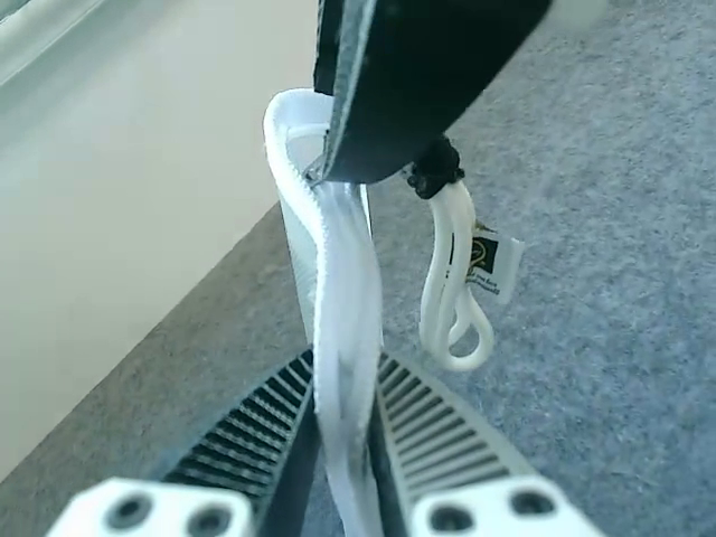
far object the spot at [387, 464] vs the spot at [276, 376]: The spot at [276, 376]
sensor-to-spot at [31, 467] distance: 0.481 m
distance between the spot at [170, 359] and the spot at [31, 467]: 0.170 m
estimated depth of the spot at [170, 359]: 0.476 m
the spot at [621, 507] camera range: 0.220 m
